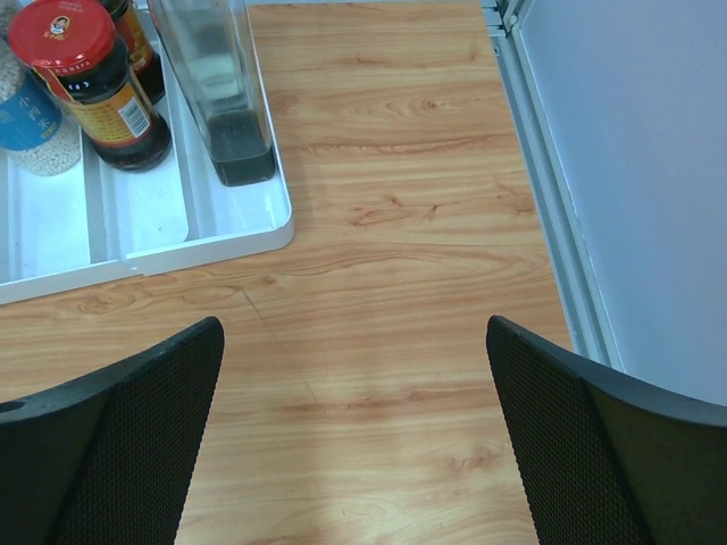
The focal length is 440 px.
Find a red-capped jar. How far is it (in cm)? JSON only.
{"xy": [66, 40], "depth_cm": 28.9}
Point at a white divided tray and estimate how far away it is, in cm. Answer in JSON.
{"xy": [92, 224], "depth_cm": 37.0}
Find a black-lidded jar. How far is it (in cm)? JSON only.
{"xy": [144, 59], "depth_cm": 39.3}
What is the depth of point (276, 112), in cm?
45.0
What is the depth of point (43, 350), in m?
0.355
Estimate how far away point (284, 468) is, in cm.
33.8
